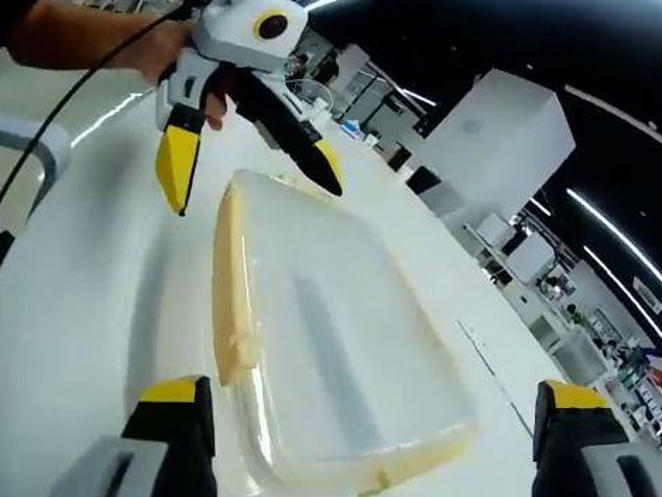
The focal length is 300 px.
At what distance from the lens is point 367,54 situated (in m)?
5.082

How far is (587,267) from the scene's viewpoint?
4.417 metres

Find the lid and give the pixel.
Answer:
[332,349]

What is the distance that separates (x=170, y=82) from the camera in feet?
0.480

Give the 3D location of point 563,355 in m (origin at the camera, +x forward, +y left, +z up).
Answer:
(1.514, -1.597, -0.755)

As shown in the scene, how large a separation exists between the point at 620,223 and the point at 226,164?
205.90 inches

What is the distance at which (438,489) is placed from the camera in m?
0.165

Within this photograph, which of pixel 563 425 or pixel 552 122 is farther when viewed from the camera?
pixel 552 122

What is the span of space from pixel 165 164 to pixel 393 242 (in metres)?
0.496

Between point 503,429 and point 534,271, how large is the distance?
7.724ft

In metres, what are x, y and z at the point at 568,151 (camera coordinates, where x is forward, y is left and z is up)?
(2.783, -2.978, 1.295)

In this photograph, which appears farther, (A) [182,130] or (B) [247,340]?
(A) [182,130]

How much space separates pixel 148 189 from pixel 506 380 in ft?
1.835

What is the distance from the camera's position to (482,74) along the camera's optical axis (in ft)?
10.939

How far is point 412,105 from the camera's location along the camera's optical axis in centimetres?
482.7

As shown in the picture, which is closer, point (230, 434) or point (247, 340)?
point (247, 340)

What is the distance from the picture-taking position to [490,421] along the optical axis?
0.922 feet

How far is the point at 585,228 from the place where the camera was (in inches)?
155.94
